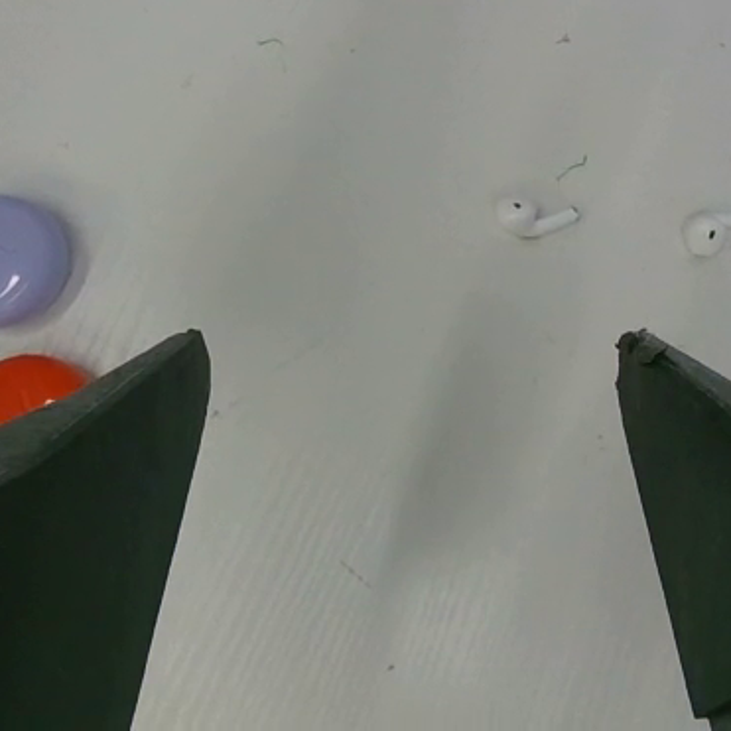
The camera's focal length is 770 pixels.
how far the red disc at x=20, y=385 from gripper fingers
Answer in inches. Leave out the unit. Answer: 6.9
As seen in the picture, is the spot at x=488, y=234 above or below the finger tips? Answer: Above.
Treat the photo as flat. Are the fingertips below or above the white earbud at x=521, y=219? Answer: Below.
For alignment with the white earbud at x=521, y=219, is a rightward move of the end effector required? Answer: Yep.
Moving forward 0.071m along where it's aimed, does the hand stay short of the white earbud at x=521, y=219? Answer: Yep.
